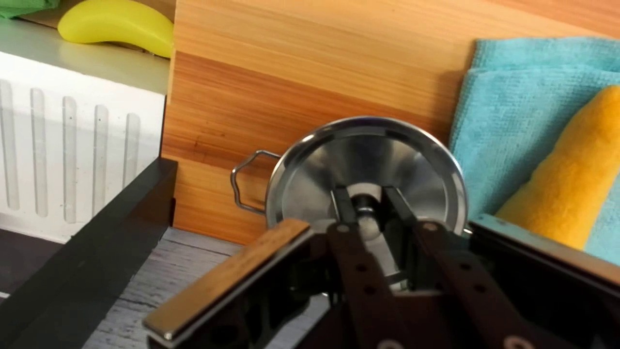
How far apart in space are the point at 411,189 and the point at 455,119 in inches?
1.70

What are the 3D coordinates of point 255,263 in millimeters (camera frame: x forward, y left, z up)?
(105, 16, -26)

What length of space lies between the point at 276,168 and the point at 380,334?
10.9 cm

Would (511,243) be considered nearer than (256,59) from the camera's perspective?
Yes

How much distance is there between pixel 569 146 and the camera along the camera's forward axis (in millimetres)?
169

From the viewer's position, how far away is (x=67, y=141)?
0.212 meters

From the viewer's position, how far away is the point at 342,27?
0.590 feet

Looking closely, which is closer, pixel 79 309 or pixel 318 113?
pixel 79 309

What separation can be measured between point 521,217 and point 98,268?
19.4 cm

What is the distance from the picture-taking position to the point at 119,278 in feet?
0.565

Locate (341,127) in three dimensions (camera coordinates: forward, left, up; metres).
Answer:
(0.162, -0.015, 0.022)

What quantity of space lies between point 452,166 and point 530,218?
4.7 centimetres

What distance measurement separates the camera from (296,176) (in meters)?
0.175

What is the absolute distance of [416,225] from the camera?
0.420ft

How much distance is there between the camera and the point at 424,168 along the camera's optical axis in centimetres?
17.0

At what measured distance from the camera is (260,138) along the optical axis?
0.674 ft

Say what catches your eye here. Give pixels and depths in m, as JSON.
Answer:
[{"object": "wooden counter", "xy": [310, 73], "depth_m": 0.189}, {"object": "silver lid", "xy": [363, 159], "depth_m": 0.170}, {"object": "turquoise cloth", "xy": [513, 106], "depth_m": 0.180}, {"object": "dark knob", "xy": [365, 200], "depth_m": 0.169}, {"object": "white ribbed drainboard", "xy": [55, 146], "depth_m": 0.214}, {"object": "yellow banana", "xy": [116, 23], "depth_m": 0.262}]

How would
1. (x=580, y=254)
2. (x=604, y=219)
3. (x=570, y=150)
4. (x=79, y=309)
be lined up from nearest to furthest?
(x=580, y=254), (x=79, y=309), (x=570, y=150), (x=604, y=219)
